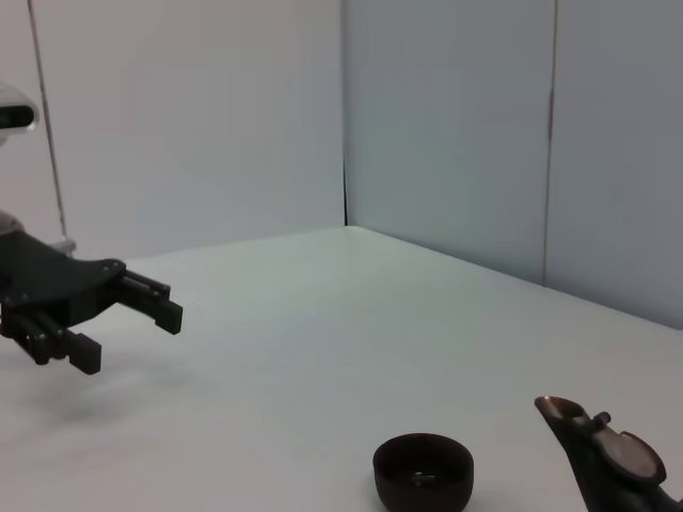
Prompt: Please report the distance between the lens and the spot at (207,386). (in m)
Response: 0.480 meters

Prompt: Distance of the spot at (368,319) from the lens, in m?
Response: 0.606 meters

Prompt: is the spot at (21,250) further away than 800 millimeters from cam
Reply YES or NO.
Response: NO

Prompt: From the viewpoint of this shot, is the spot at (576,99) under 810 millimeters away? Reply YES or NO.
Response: YES

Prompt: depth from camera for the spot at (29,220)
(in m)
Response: 0.759 meters

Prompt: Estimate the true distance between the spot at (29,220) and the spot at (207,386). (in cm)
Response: 41.1 centimeters

